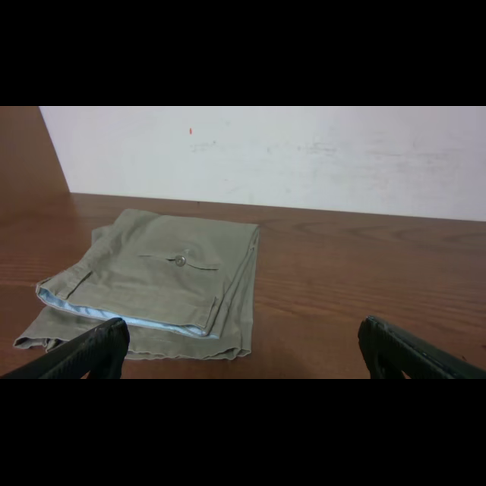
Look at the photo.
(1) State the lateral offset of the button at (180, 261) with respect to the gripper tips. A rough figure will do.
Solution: left 4 inches
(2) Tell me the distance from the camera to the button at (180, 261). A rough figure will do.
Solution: 14 inches
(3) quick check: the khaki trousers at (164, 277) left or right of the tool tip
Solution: left
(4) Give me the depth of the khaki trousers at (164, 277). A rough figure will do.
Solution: 13 inches
